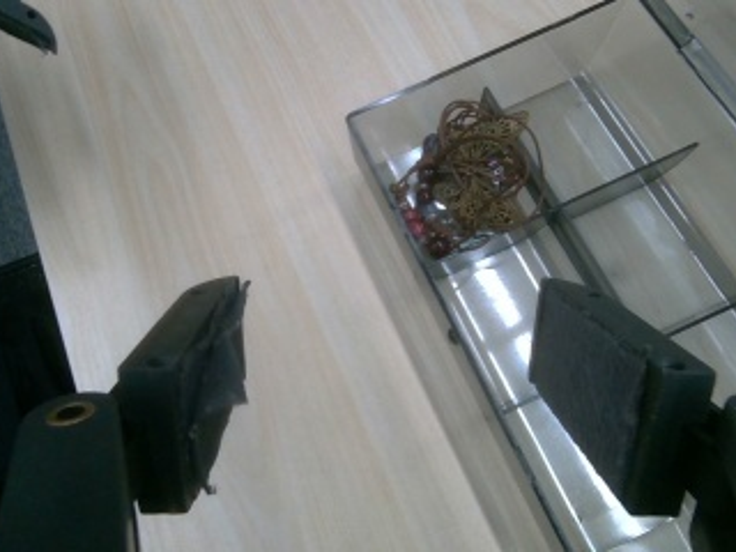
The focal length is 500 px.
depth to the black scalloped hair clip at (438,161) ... Not in frame.
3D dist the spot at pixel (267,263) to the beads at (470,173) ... 0.095 metres.
